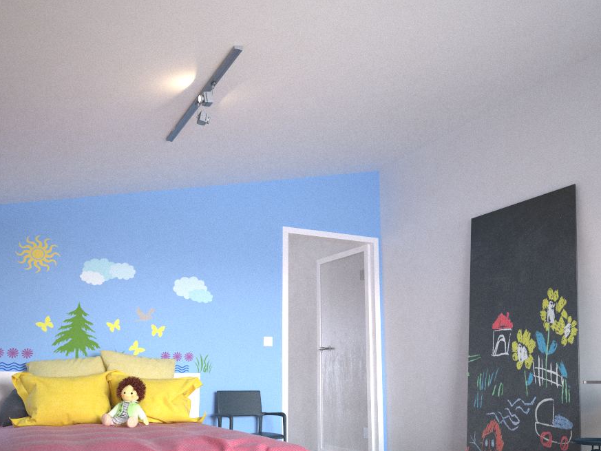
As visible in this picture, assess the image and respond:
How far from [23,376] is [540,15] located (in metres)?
3.72

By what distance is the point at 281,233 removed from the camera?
552cm

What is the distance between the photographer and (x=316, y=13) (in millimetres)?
2703

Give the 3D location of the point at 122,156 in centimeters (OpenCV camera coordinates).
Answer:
(-117, -45, 403)

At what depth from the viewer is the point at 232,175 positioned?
5136 mm

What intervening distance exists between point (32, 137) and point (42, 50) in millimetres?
998

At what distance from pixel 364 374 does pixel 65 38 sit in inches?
168

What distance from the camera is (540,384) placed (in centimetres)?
391

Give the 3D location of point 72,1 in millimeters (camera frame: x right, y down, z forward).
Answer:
(-818, -801, 2216)

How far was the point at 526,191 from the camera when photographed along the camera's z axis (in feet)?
14.5

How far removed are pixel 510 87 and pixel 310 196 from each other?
81.3 inches

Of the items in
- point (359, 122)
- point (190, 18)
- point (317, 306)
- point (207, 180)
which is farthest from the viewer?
point (317, 306)

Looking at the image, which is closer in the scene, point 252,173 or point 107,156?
point 107,156

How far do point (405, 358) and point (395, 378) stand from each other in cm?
23

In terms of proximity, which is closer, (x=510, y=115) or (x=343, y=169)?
(x=510, y=115)

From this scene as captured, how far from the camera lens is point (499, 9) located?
308cm

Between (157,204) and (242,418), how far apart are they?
1912 mm

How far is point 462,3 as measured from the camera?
2926mm

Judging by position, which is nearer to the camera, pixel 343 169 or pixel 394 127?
pixel 394 127

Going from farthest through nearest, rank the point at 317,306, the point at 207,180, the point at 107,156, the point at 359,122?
1. the point at 317,306
2. the point at 207,180
3. the point at 359,122
4. the point at 107,156

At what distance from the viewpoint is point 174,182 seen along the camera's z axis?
16.2 feet

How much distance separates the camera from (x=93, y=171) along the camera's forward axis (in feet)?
13.8

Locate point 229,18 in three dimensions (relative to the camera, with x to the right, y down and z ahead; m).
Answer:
(-0.29, -0.86, 2.58)
